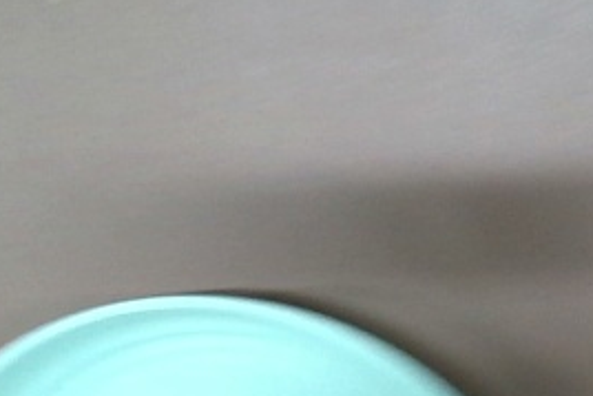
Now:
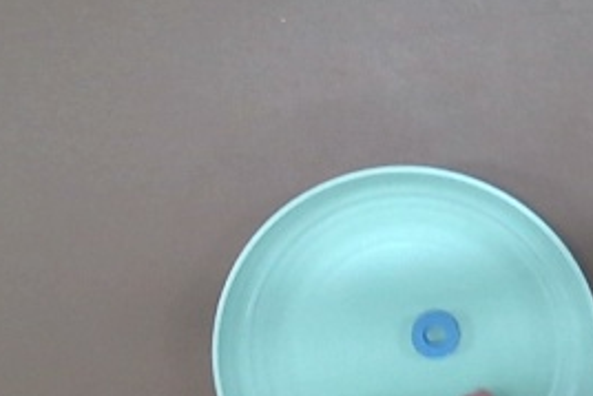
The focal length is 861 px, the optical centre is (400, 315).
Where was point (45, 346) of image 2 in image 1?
out of view
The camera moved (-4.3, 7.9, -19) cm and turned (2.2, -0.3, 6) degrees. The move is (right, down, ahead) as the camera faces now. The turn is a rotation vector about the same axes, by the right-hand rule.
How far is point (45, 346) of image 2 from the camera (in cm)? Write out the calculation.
In image 1: out of view, so can't triangulate
Depth ≈ 47.2 cm
